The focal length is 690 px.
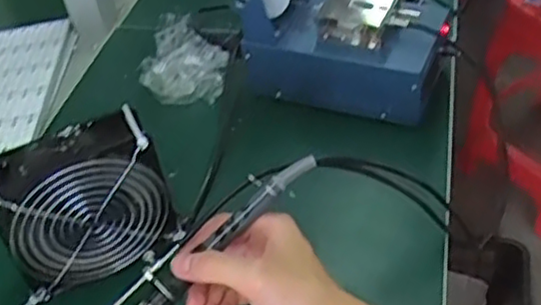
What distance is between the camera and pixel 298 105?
26.96 inches

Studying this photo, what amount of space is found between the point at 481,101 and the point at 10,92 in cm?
74.2

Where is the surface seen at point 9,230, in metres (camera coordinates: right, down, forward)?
(-0.181, 0.054, 0.494)

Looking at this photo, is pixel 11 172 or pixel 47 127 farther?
pixel 47 127

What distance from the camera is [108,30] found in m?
0.83

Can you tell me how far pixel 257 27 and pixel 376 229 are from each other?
0.23 metres

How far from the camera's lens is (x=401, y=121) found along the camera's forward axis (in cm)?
63.4

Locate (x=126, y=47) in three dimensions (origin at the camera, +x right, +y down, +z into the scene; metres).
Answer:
(-0.166, -0.121, 0.807)

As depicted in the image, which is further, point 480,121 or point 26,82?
point 480,121

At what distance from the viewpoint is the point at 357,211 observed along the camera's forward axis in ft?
1.77

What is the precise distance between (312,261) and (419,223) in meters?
0.11

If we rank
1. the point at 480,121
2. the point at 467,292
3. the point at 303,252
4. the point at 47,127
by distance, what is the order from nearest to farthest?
the point at 303,252, the point at 47,127, the point at 480,121, the point at 467,292

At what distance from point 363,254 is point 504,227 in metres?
0.89

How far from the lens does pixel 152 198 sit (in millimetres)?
533

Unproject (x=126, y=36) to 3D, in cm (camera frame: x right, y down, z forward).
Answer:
(-17.0, -13.7, 82.6)

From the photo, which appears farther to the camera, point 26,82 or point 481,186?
point 481,186

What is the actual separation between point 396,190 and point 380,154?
0.14 m

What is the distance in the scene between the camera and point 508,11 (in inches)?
52.89

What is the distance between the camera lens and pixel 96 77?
0.77m

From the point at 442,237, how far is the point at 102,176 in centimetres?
26.2

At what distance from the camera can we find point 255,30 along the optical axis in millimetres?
655

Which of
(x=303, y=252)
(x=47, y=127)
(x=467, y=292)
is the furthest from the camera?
(x=467, y=292)

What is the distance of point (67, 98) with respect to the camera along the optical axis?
744mm
